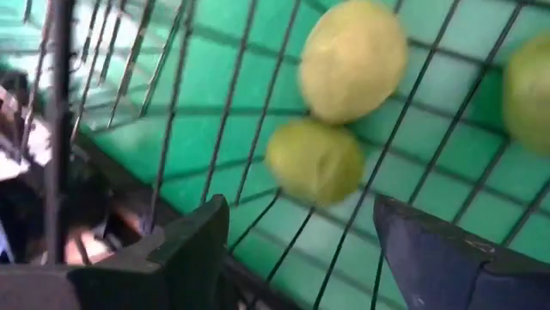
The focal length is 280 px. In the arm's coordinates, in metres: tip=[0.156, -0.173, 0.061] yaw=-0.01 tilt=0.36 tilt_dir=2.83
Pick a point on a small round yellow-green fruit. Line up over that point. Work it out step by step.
Small round yellow-green fruit: at (526, 108)
Where the gripper would land: (322, 177)
Offset right in the picture ~ 0.083 m
Offset up in the picture ~ 0.037 m
Picture right, in the arm's axes = (cos(yaw), sin(yaw)) = (cos(-0.01), sin(-0.01)) = (1.000, -0.010)
Picture up, in the arm's axes = (-sin(yaw), cos(yaw)) = (0.010, 1.000)
Move = offset right * picture right + offset up * picture up = 0.083 * (1.000, -0.010) + 0.037 * (0.010, 1.000) = (0.083, 0.036) m
New position = tip + move = (0.156, -0.173) + (0.083, 0.036) = (0.239, -0.137) m
Length of the move = sqrt(0.083**2 + 0.036**2) = 0.090 m
Lined up to begin with (within 0.02 m)? 0.090 >= 0.02, so no
